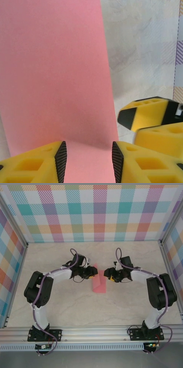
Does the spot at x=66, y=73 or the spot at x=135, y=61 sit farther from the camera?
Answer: The spot at x=135, y=61, I'd say.
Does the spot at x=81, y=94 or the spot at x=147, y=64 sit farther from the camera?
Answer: The spot at x=147, y=64, I'd say.
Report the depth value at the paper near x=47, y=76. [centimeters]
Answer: About 10.2 cm.
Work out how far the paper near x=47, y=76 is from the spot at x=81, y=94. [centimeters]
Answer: It comes to 2.6 cm.
